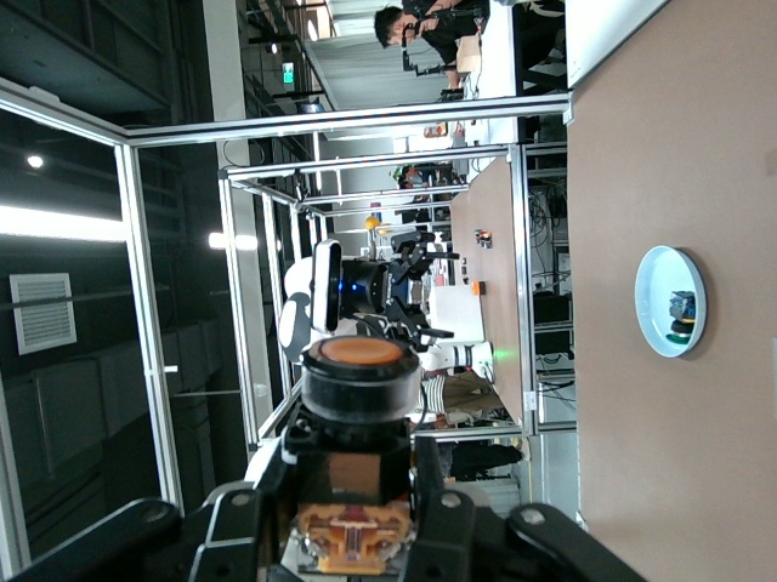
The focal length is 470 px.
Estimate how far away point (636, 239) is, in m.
0.891
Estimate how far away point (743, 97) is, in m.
0.590
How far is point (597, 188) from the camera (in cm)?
104.7
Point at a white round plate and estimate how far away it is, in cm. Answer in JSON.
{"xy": [668, 272], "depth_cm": 76.9}
